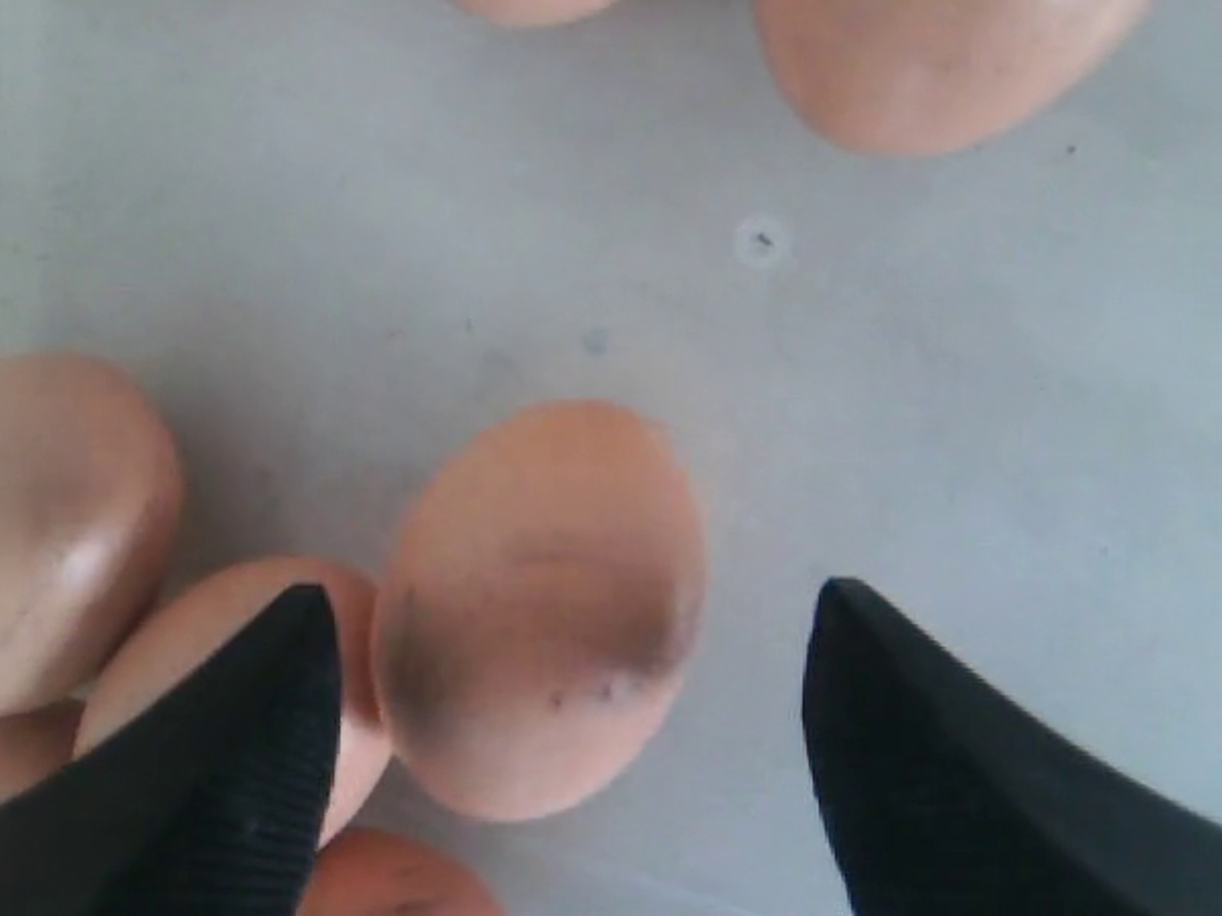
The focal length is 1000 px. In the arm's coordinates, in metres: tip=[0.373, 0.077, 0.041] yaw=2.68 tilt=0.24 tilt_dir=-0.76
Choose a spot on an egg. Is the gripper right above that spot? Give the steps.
Egg: at (912, 49)
Spot straight below the gripper: (570, 652)
Error right in the image ≈ 0.031 m
Error up in the image ≈ 0.069 m
Image right, in the arm's axes = (cos(yaw), sin(yaw)) = (cos(2.68), sin(2.68)) = (-0.895, 0.445)
Image up, in the arm's axes = (-sin(yaw), cos(yaw)) = (-0.445, -0.895)
Move = error right · image right + error up · image up = 0.031 · (-0.895, 0.445) + 0.069 · (-0.445, -0.895) = (-0.058, -0.048) m
Goal = tip + move = (0.373, 0.077) + (-0.058, -0.048) = (0.315, 0.029) m
Distance to move = √((-0.058)² + (-0.048)²) = 0.075 m
Lined up (within 0.02 m)? 0.075 ≥ 0.02, so no
